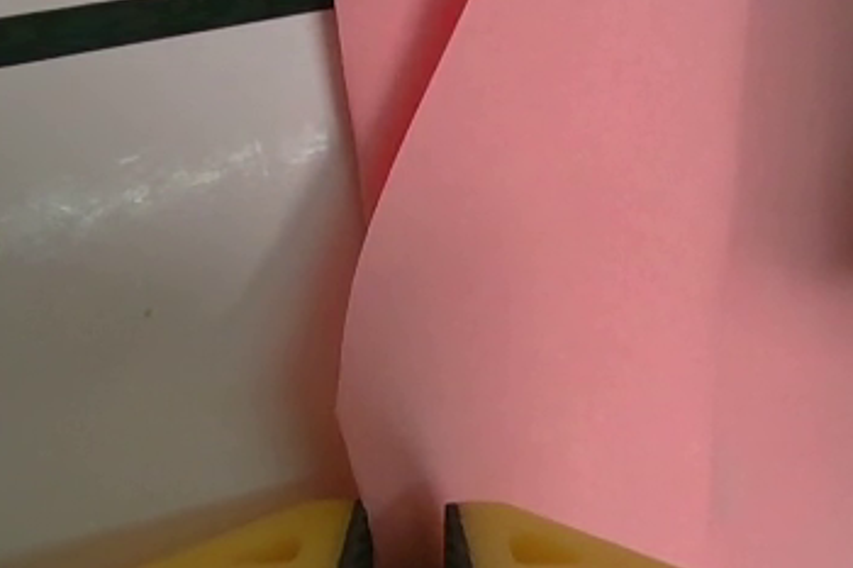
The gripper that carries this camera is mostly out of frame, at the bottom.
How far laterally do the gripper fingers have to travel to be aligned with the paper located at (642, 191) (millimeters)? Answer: 28 millimeters to the right
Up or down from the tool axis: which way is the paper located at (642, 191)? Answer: up
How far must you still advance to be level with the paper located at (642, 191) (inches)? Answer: 1.4 inches
